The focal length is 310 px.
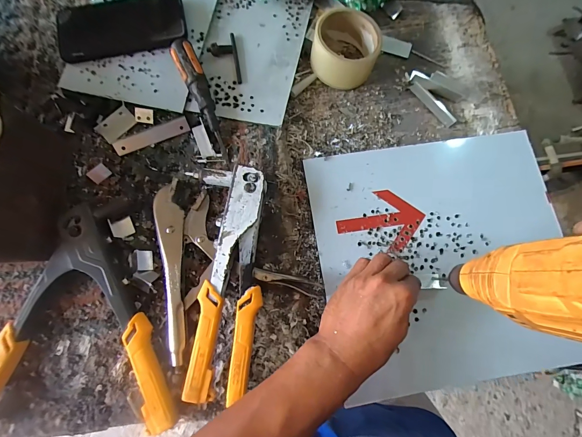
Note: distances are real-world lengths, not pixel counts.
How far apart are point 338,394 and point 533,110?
181.1cm

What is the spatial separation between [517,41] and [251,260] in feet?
6.50

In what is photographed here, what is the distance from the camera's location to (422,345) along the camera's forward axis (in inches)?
13.69

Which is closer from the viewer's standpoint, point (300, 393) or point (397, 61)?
point (300, 393)

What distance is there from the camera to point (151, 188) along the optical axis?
1.247 ft

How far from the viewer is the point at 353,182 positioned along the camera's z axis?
0.39 metres

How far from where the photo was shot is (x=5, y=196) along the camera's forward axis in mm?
290

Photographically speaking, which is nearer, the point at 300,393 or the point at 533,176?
the point at 300,393

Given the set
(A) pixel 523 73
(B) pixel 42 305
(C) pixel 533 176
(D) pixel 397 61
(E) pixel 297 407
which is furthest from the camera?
(A) pixel 523 73

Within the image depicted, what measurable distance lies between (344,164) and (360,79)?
0.417 ft

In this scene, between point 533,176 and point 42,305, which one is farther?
point 533,176

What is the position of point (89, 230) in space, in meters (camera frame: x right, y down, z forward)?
(-0.221, 0.013, 0.342)

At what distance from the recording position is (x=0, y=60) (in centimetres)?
42.8

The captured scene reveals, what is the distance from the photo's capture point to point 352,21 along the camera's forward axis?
419mm

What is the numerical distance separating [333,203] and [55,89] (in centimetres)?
39.5

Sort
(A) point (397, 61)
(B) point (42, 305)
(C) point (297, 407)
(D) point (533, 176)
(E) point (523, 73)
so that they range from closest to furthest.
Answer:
(C) point (297, 407) < (B) point (42, 305) < (D) point (533, 176) < (A) point (397, 61) < (E) point (523, 73)

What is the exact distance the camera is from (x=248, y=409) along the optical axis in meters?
0.25

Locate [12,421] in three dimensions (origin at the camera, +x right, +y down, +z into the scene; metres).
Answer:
(-0.296, 0.215, 0.332)

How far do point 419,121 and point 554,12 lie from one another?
194.9 centimetres

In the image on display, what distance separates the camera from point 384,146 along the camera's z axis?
412 mm

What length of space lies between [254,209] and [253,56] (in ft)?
0.75

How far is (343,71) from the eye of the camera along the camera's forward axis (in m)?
0.41

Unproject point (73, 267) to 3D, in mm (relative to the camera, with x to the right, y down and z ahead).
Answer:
(-232, 53, 333)
